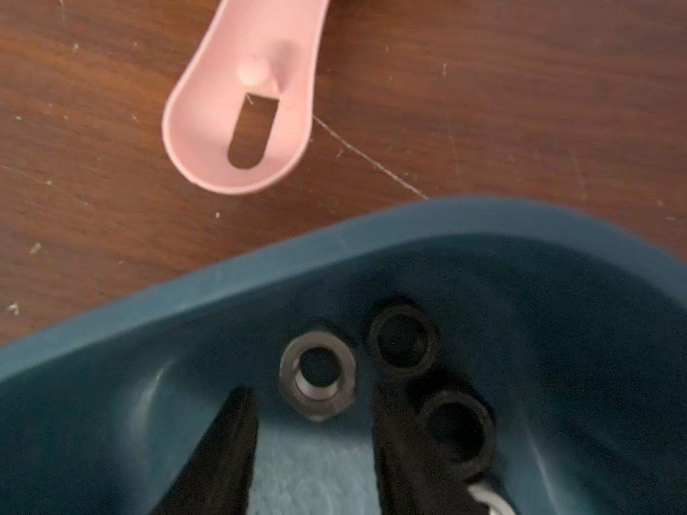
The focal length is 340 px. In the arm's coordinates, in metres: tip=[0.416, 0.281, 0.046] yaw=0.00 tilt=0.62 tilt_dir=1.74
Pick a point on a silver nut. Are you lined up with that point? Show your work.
Silver nut: pixel (317, 377)
Where the gripper would land if it went straight down: (322, 391)
Gap right in the image: about -0.001 m
Gap up in the image: about 0.003 m
Image right, in the arm's axes = (cos(yaw), sin(yaw)) = (cos(0.00), sin(0.00)) = (1.000, 0.000)
Image up, in the arm's axes = (-sin(yaw), cos(yaw)) = (0.000, 1.000)
Move = gap right * image right + gap up * image up = -0.001 * (1.000, 0.000) + 0.003 * (0.000, 1.000) = (-0.001, 0.003) m
New position = tip + move = (0.416, 0.281) + (-0.001, 0.003) = (0.415, 0.284) m
Distance to move = sqrt((-0.001)^2 + 0.003^2) = 0.003 m
Lined up (within 0.02 m)? 0.003 < 0.02, so yes
